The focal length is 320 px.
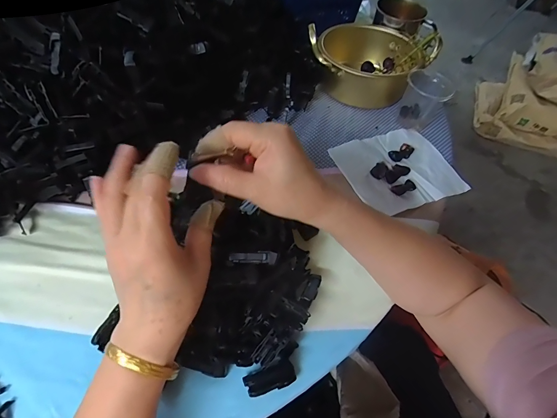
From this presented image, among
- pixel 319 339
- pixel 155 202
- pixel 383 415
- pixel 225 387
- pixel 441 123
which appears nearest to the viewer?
pixel 155 202

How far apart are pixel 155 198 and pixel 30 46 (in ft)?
0.935

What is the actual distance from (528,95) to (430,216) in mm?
1734

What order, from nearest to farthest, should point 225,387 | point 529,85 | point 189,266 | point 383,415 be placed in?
point 189,266, point 225,387, point 383,415, point 529,85

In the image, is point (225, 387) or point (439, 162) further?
point (439, 162)

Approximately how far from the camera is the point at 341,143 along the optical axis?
502 mm

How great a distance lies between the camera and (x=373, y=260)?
0.313 meters

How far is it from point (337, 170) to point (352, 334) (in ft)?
0.740

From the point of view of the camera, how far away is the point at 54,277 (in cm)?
34.9

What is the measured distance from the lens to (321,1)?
0.767 m

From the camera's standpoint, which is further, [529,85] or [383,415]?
[529,85]

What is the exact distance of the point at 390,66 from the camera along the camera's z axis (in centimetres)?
53.2

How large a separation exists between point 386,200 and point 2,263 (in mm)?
462

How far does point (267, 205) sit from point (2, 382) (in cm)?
29.3

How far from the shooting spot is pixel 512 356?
25.5 centimetres

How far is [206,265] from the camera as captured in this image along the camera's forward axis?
0.798 feet

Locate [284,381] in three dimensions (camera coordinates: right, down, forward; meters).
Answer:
(0.006, 0.161, 0.301)

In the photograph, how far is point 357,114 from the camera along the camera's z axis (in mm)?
545

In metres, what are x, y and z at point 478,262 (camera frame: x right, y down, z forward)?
(0.437, 0.116, 0.705)

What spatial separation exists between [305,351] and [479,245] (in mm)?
1400

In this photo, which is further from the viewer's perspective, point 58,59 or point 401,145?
point 401,145

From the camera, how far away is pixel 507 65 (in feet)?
6.649

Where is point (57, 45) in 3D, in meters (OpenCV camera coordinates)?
(-0.230, -0.171, 0.336)
